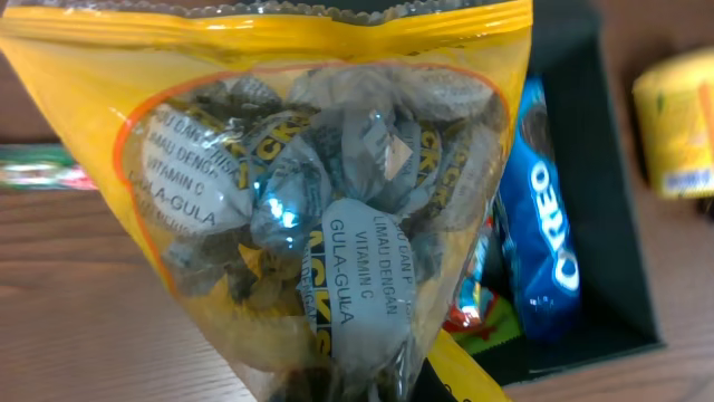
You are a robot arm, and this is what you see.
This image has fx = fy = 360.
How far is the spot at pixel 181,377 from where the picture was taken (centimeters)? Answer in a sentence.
The spot at pixel 181,377 sits 23.9 cm from the camera.

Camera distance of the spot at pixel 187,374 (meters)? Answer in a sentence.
The spot at pixel 187,374 lies at roughly 0.240 m from the camera.

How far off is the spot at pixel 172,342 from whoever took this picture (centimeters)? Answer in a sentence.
Relative to the camera, the spot at pixel 172,342 sits at a depth of 23.9 cm.

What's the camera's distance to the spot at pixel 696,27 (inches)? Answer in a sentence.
Seen from the camera, the spot at pixel 696,27 lies at a depth of 11.4 in.

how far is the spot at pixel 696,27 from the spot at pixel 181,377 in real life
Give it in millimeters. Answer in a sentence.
A string stretched from the spot at pixel 181,377 to the spot at pixel 696,27 would measure 469 mm.

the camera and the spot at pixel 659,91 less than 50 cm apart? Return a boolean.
true

